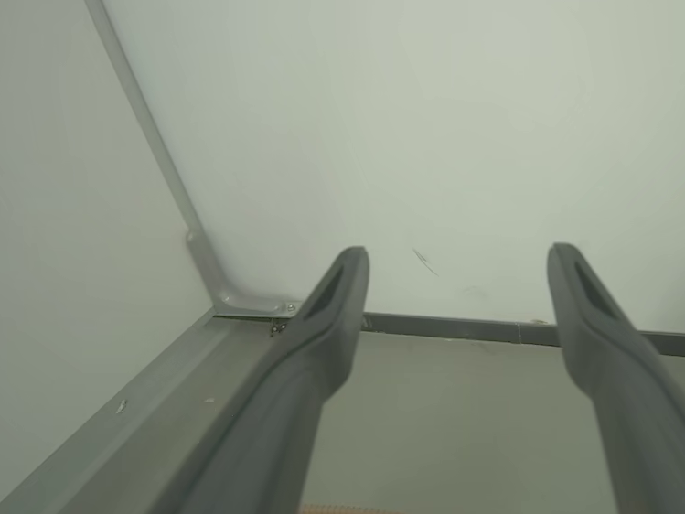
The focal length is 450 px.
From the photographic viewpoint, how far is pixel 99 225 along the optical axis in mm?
869

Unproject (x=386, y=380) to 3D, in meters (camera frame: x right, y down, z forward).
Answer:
(0.081, 0.225, 0.822)

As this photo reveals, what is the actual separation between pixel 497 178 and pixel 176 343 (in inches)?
27.69

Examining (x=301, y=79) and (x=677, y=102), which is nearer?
(x=677, y=102)

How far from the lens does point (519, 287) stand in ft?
2.379

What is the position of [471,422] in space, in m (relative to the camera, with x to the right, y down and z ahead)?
(0.202, 0.260, 0.681)

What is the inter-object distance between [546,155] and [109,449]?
0.874 metres

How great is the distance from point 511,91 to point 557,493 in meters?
0.539

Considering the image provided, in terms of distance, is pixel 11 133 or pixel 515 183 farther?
pixel 11 133

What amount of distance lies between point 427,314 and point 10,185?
0.682 meters

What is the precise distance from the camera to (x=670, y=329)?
24.74 inches

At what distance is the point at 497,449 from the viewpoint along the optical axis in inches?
24.62

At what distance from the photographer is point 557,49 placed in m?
0.526

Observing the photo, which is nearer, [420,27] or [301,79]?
[420,27]

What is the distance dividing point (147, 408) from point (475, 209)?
71.0cm

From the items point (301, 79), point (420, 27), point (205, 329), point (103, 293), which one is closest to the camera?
point (420, 27)

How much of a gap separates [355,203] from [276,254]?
0.242m

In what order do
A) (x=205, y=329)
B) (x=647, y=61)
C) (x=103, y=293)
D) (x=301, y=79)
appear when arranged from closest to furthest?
(x=647, y=61), (x=301, y=79), (x=103, y=293), (x=205, y=329)

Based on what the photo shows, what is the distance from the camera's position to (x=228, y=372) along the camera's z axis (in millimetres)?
973

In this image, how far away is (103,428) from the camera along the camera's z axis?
2.791 feet

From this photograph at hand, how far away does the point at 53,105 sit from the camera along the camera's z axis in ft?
2.695

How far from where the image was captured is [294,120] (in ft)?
2.559

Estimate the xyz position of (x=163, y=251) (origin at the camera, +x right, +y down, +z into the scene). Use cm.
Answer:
(-34.0, -1.1, 96.8)
